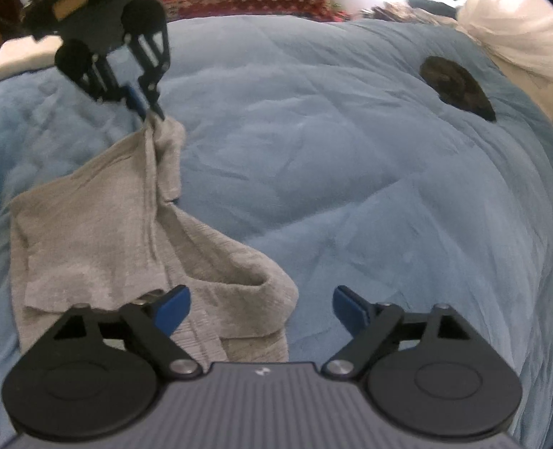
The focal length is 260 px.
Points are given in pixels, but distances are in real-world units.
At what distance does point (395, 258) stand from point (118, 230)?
274 mm

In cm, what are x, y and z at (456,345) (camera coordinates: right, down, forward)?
(4.7, 3.1, 5.2)

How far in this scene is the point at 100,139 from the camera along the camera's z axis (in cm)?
29.6

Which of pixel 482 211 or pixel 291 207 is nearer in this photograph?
pixel 291 207

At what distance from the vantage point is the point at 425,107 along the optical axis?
50.3 cm

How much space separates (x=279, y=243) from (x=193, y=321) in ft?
0.345

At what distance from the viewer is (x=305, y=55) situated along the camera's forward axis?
1.583 ft

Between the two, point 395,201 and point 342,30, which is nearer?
point 395,201

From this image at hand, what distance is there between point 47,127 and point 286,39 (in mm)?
504

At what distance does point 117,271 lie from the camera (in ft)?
0.657

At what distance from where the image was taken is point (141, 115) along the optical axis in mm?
273

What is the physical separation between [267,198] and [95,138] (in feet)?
0.841

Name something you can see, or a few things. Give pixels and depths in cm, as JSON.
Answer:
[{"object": "blue quilt", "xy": [344, 168], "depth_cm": 31.9}, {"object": "garment", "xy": [93, 232], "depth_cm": 21.8}, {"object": "red patterned cloth", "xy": [243, 3], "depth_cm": 93.4}]

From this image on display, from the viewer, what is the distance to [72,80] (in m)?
0.192

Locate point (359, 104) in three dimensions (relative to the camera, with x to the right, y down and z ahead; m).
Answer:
(0.147, -0.211, 0.424)

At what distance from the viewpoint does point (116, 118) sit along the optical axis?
31.5cm

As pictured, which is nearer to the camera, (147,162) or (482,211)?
(147,162)

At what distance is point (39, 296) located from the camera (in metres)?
0.170
